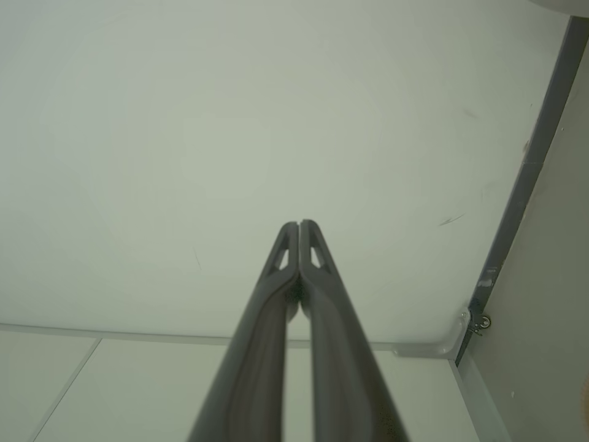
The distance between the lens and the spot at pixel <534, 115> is 26.9 inches.
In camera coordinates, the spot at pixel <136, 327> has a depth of 40.9 inches.
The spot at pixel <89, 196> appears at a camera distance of 31.3 inches.
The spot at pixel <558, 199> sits 26.4 inches from the camera.
